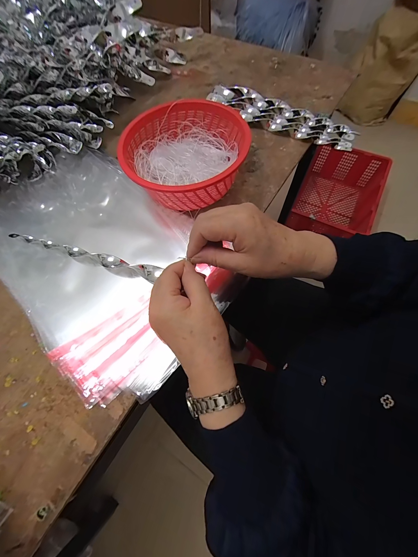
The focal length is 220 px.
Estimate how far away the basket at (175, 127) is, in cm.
34.2
